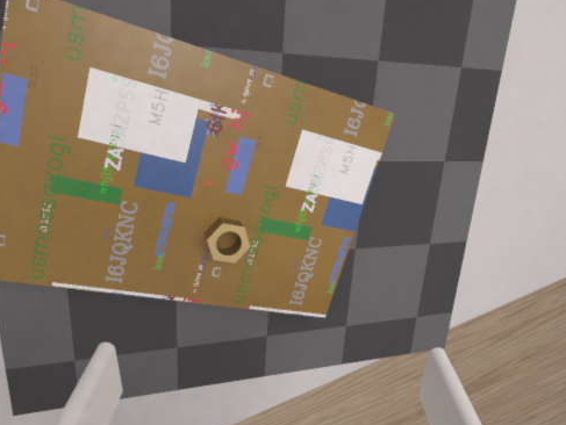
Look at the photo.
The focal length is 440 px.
**What's the distance from my viewpoint to the surface at column 222, row 246 in inches? No need to be exact. Reply in plain English.**
Somewhere near 9 inches.

**Is it the case that the nut @ column 233, row 250 is closer to the camera than the surface at column 169, row 395?**
Yes.

**Camera distance of the book @ column 164, row 166 in inches? No need to be exact. Reply in plain English.**
Maybe 8 inches.

**Pick the farther one: the surface at column 393, row 407 or the surface at column 105, row 101. Reply in plain English.**
The surface at column 393, row 407.

